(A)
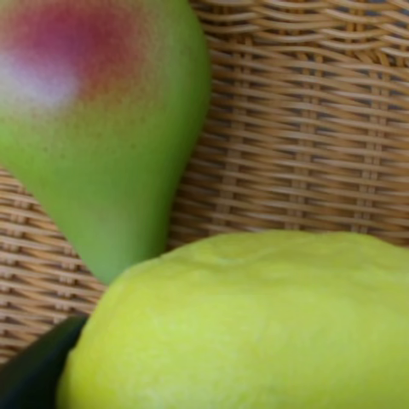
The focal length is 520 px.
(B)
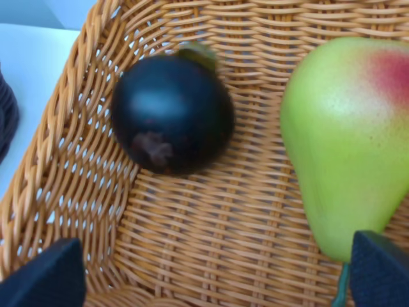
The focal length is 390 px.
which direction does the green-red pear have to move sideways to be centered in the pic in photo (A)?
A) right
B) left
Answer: A) right
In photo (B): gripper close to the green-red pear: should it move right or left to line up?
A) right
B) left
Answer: A) right
